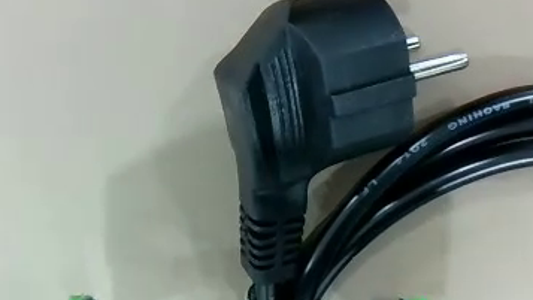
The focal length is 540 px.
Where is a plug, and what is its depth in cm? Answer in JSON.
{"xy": [318, 81], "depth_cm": 10.1}
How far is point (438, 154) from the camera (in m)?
0.123
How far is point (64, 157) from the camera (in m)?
0.146
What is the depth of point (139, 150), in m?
0.142
